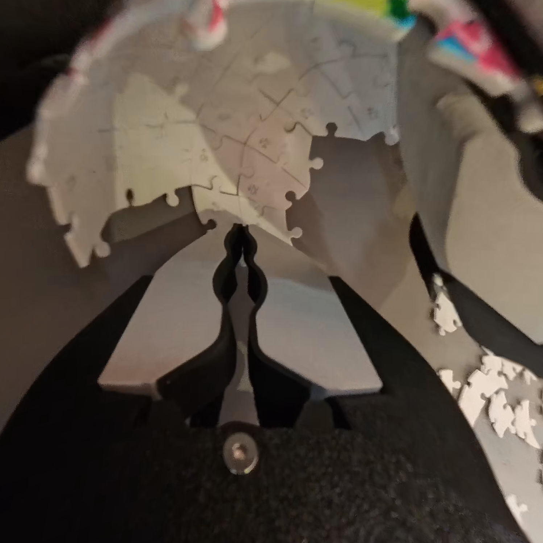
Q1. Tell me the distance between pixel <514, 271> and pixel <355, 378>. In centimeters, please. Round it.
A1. 4

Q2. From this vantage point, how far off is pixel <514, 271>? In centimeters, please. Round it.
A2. 7

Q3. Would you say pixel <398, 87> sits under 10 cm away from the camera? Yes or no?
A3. Yes

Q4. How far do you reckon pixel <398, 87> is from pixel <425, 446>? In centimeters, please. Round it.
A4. 7

